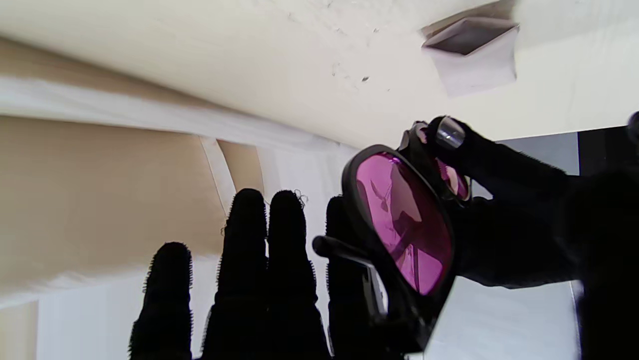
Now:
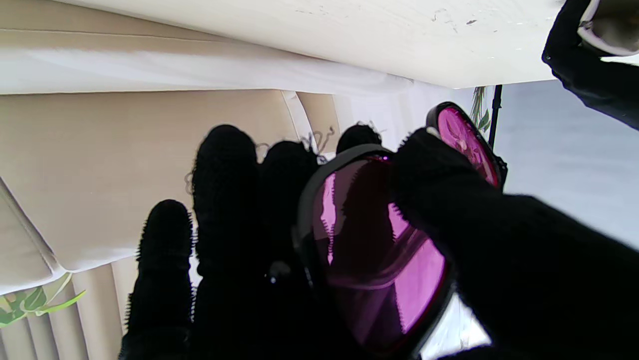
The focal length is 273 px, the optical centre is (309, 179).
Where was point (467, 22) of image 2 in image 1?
[362, 79]
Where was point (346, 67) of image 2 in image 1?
[273, 124]
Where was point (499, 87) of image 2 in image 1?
hidden
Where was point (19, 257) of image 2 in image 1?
out of view
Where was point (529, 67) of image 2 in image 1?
hidden
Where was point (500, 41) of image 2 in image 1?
[397, 101]
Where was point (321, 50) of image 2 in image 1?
[243, 103]
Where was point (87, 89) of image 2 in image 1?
out of view
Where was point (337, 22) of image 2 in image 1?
[248, 71]
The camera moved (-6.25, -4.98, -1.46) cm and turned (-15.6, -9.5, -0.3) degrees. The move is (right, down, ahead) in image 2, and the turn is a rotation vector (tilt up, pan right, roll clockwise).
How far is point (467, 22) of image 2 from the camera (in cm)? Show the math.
Same point in image 1: (362, 79)
Lens distortion: small
Corrected for the turn = (362, 79) rotated by (15.6, 9.5, 0.3) degrees = (425, -26)
Parallax in y = -26 - 22 = -48 px
Pixels from centre = -26 - 179 = -205 px
Depth = (focal length * move down - pixels from centre * move ahead) / parallax = (273 * (-4.98) - (-205) * (-1.46)) / (-48) = (-1359.54 - 299.3) / (-48) = -1658.84 / (-48) = 34.6 cm
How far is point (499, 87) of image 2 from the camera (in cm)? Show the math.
Same point in image 1: hidden, so can't triangulate
Estimated depth ~ 103.8 cm
